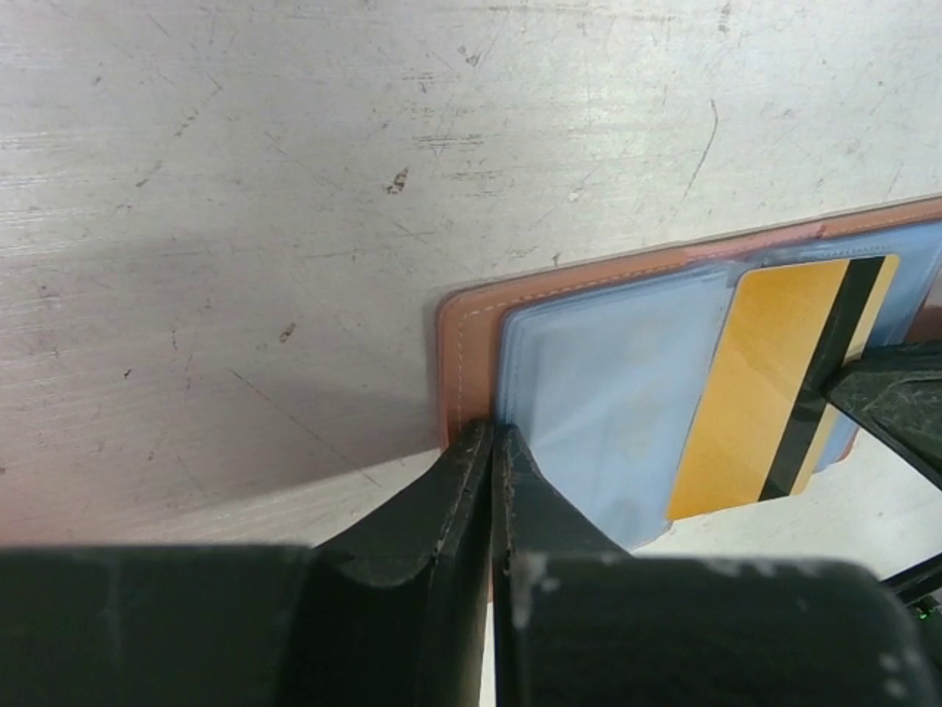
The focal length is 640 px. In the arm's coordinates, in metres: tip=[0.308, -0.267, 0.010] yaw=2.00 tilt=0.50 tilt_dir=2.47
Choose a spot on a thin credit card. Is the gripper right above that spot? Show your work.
Thin credit card: pixel (805, 305)
Where the gripper would land: (485, 422)
Offset right in the image ≈ 0.092 m
Offset up in the image ≈ 0.012 m
Image right, in the arm's axes = (cos(yaw), sin(yaw)) = (cos(2.00), sin(2.00)) = (-0.416, 0.909)
Image up, in the arm's axes = (-sin(yaw), cos(yaw)) = (-0.909, -0.416)
Move = offset right · image right + offset up · image up = 0.092 · (-0.416, 0.909) + 0.012 · (-0.909, -0.416) = (-0.049, 0.079) m
New position = tip + move = (0.308, -0.267) + (-0.049, 0.079) = (0.259, -0.188) m
Distance to move = √((-0.049)² + 0.079²) = 0.093 m
Lined up (within 0.02 m)? 0.093 ≥ 0.02, so no
